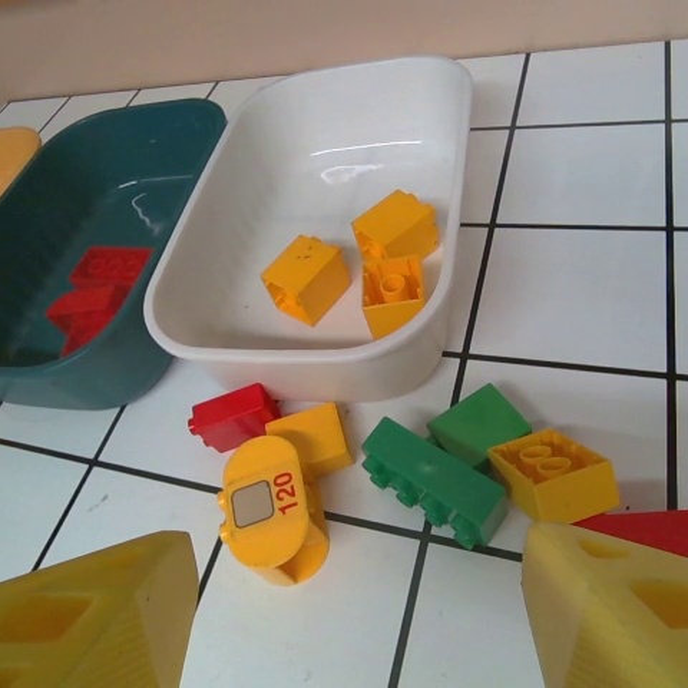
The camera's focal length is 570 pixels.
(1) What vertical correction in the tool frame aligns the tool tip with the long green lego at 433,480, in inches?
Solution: down: 3.3
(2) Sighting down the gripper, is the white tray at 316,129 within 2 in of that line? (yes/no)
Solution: Yes
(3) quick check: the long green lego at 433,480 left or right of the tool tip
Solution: right
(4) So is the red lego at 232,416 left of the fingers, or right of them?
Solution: left
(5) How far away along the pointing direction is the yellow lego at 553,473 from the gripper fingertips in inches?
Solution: 4.2
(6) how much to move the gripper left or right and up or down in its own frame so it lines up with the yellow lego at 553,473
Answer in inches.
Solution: right: 3.1 / down: 2.7
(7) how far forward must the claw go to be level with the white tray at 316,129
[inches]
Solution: 15.1
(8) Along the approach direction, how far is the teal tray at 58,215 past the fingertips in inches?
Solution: 14.8
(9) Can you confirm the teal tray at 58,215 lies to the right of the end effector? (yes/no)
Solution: No
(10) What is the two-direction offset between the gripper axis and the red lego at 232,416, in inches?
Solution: left: 2.3 / down: 3.3
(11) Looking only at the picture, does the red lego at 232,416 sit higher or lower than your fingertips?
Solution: Higher
